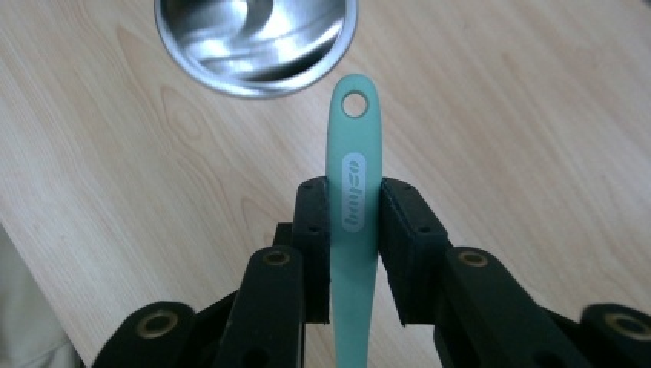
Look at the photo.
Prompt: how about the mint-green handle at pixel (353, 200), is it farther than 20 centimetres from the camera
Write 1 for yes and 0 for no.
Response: 0

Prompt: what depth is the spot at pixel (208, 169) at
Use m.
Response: 0.224 metres.

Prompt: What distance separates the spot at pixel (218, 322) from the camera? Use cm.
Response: 6.6 centimetres.

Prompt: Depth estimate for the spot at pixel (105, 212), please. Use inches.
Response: 8.5 inches.

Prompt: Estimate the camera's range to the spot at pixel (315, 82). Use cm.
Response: 23.8 centimetres.

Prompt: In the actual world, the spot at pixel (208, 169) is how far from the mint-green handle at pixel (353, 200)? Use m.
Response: 0.152 metres.

